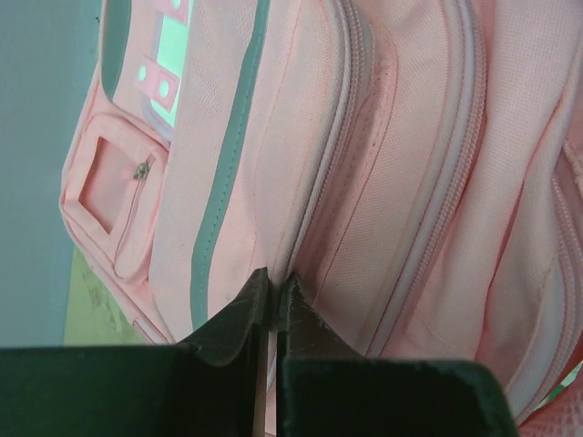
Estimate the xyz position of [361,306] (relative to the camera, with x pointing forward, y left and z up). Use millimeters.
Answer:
(139, -25, -33)

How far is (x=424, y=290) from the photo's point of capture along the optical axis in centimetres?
14.0

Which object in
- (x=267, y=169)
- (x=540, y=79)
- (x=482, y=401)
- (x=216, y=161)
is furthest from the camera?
(x=216, y=161)

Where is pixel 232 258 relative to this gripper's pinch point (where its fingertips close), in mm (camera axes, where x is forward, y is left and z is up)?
(8, 20, 8)

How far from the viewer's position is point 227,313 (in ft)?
0.317

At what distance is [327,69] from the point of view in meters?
0.115

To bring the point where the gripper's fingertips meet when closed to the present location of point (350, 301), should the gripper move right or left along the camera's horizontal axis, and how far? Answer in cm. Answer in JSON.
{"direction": "right", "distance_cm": 2.9}

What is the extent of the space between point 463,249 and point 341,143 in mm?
57

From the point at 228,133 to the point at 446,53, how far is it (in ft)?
0.300

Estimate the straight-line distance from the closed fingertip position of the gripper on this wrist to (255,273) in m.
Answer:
0.015

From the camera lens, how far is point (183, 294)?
0.185m

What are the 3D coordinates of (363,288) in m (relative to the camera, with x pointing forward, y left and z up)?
(0.137, -0.025, -0.026)

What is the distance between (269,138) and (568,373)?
13.2cm

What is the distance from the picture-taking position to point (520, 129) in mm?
108

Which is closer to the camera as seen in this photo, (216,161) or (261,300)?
(261,300)

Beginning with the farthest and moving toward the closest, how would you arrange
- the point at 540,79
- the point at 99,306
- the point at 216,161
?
the point at 99,306, the point at 216,161, the point at 540,79

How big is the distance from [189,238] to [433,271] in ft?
0.382

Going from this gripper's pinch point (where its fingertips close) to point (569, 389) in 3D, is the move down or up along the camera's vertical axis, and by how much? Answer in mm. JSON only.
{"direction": "down", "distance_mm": 32}

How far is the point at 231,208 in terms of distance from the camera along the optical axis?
0.155 metres

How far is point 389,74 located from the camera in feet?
0.431

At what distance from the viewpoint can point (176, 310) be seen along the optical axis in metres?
0.191

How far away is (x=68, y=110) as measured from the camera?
1.518 feet

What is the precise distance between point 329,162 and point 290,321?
5.6cm

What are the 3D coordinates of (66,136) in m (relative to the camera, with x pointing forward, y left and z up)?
(0.469, 0.308, 0.114)

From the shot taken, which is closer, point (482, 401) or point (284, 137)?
point (482, 401)

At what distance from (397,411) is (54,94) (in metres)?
0.551
